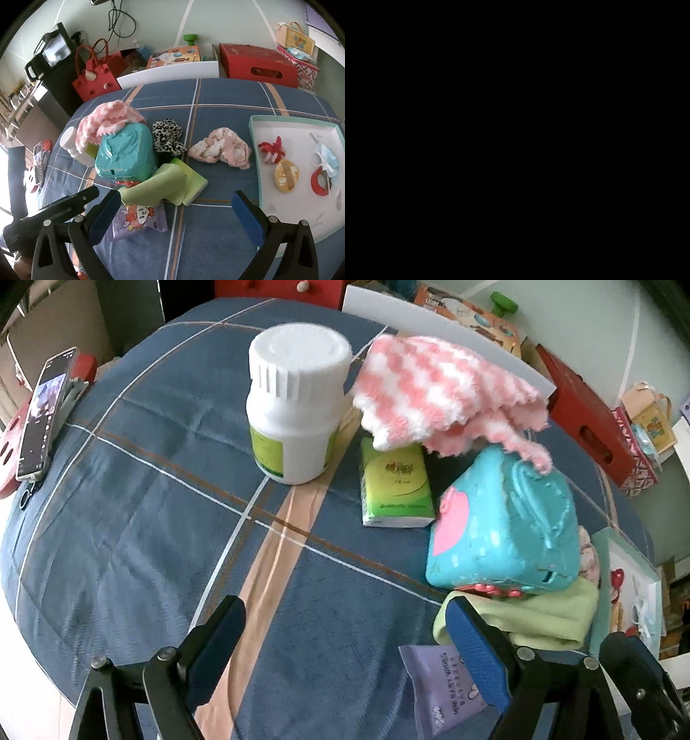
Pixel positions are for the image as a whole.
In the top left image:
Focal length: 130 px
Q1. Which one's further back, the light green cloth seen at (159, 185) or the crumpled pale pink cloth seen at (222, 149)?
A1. the crumpled pale pink cloth

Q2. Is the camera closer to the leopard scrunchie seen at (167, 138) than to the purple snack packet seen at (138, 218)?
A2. nope

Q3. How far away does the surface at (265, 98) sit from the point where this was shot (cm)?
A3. 26.6 cm

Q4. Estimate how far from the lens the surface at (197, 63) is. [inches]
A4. 14.7 in

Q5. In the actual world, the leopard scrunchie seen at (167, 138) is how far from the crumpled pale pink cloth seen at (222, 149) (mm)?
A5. 89 mm

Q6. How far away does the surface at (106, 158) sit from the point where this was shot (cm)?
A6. 16.4 cm

